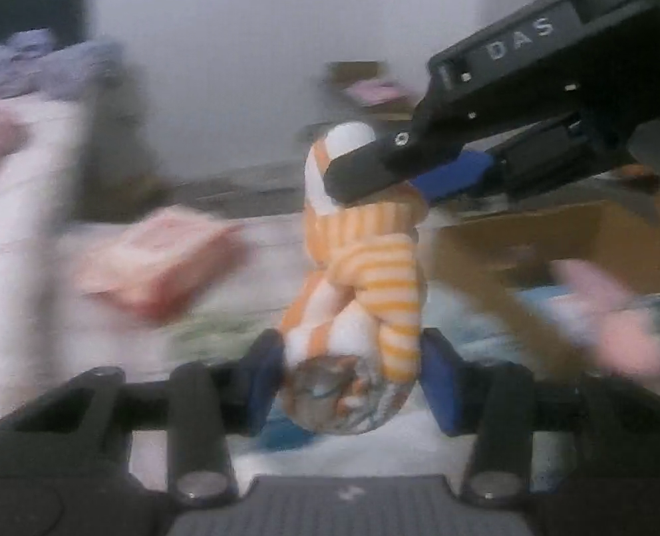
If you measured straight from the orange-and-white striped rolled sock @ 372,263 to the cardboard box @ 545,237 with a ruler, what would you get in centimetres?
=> 44 cm
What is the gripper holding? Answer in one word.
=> Sock
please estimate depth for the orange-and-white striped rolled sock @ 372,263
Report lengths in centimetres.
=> 15 cm
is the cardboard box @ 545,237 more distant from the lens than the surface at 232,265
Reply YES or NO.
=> NO
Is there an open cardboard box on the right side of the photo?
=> Yes, there is an open cardboard box on the right side.
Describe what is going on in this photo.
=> A black gripper with blue pads is holding an orange-and-white striped sock that looks rolled or folded up. Behind it is a blurry, cluttered room with a pink package-like item on the left and an open cardboard box with things in it on the right. A pale wall is visible at the back.
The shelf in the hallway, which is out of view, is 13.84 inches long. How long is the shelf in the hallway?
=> The shelf in the hallway is 13.84 inches long.
